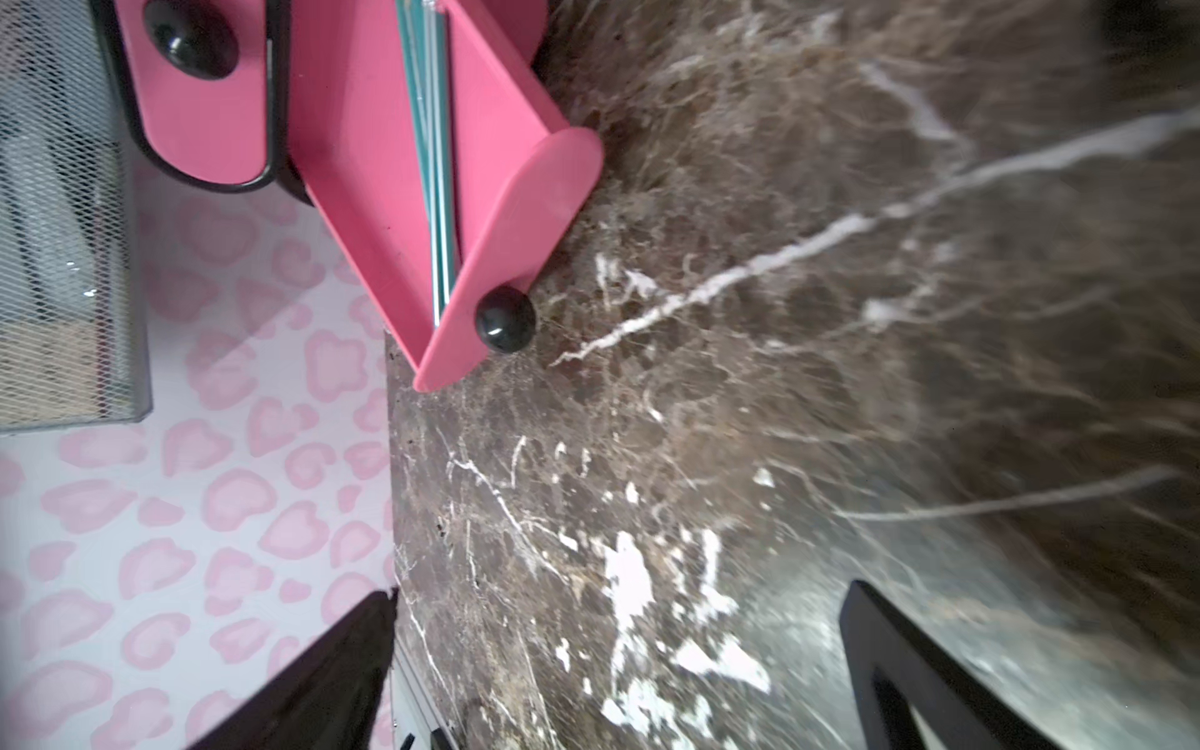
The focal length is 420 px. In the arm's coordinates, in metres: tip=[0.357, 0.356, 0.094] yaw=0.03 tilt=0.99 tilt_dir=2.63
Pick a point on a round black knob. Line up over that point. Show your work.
Round black knob: at (189, 29)
Where the gripper would land: (797, 535)
Error right in the picture ≈ -0.178 m
Error up in the picture ≈ 0.187 m
Picture right, in the arm's axes = (cos(yaw), sin(yaw)) = (cos(0.03), sin(0.03)) = (1.000, 0.030)
Picture up, in the arm's axes = (-sin(yaw), cos(yaw)) = (-0.030, 1.000)
Move = error right × picture right + error up × picture up = -0.178 × (1.000, 0.030) + 0.187 × (-0.030, 1.000) = (-0.184, 0.182) m
New position = tip + move = (0.357, 0.356) + (-0.184, 0.182) = (0.173, 0.538) m
Distance to move = √((-0.184)² + 0.182²) = 0.259 m
Lined up before the move (within 0.02 m)? 0.259 ≥ 0.02, so no
